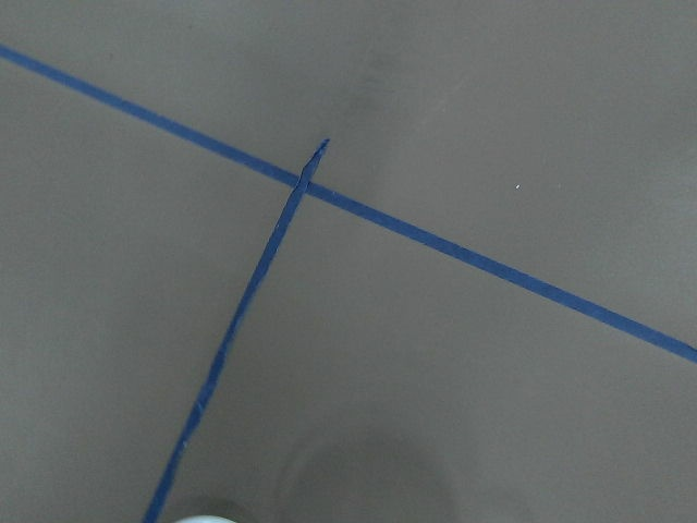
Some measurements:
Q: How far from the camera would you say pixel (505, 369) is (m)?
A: 0.358 m
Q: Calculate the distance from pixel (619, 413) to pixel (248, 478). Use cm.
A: 26.4 cm
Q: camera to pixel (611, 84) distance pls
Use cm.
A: 37.6 cm
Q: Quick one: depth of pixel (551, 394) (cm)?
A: 35.3 cm
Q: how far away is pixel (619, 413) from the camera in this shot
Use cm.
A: 34.7 cm
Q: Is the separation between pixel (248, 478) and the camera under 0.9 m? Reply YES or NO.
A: YES
